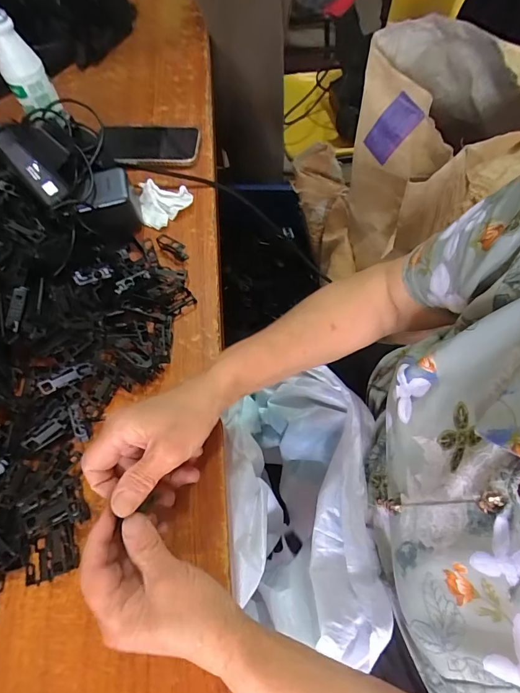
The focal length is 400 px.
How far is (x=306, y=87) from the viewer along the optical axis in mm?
1225

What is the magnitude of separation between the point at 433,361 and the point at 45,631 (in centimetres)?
38.1

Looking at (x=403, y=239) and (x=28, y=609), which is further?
(x=403, y=239)

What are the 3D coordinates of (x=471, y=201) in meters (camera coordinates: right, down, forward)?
(0.290, -0.192, 0.546)

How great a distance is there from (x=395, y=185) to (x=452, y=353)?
0.504 m

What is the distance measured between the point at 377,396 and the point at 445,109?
1.863 feet

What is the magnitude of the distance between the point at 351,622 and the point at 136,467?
0.871ft

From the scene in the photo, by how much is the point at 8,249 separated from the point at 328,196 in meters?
0.644

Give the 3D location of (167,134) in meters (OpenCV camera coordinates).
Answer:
(-0.133, -0.305, 0.622)

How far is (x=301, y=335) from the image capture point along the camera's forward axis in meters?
0.374

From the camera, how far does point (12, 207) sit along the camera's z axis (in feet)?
1.503

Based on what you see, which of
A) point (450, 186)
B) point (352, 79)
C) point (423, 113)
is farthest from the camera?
point (352, 79)

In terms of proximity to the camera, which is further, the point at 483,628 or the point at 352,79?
the point at 352,79

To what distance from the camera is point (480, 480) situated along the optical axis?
22.3 cm

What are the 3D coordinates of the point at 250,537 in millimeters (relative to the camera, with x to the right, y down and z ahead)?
(-9, 210, 415)

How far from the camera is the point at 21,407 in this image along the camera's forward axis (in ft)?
1.347

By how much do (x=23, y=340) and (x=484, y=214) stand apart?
0.435 meters

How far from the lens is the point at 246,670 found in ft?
0.825

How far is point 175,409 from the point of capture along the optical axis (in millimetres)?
314

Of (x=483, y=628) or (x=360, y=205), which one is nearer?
(x=483, y=628)

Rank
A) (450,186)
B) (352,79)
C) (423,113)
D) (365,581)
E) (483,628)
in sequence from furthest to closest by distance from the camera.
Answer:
1. (352,79)
2. (423,113)
3. (450,186)
4. (365,581)
5. (483,628)

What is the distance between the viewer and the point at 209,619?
26.4 cm

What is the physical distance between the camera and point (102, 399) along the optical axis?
1.321ft
